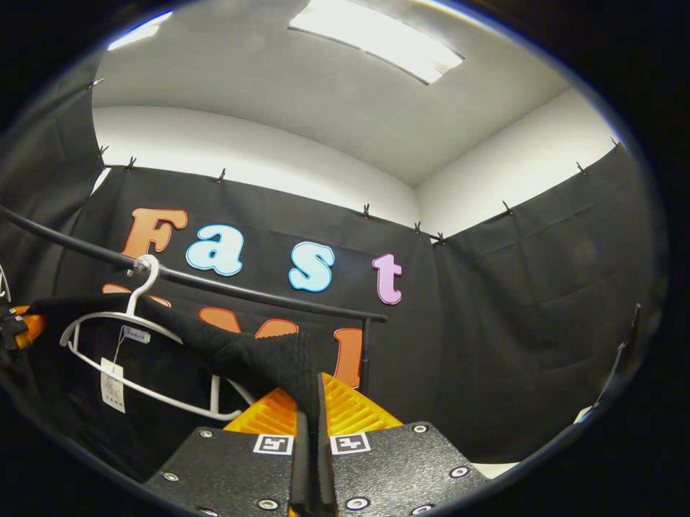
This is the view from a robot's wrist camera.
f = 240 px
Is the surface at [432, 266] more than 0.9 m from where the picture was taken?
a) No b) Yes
b

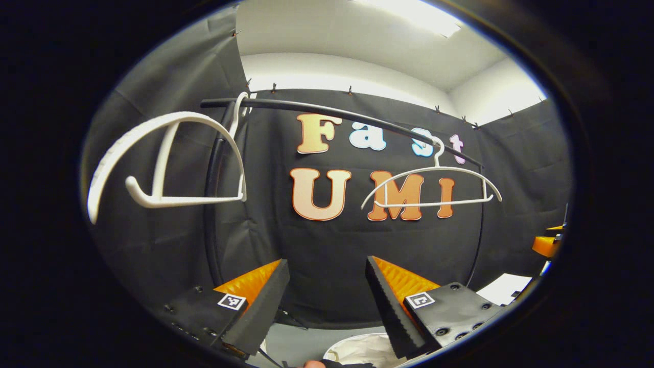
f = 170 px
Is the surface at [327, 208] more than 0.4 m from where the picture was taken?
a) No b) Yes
b

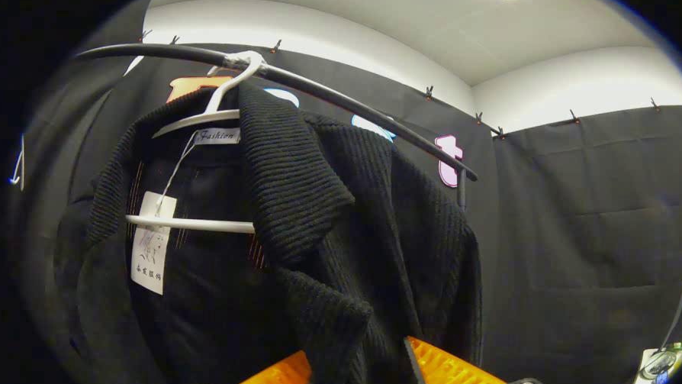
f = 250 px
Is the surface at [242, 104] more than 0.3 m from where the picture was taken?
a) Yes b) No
b

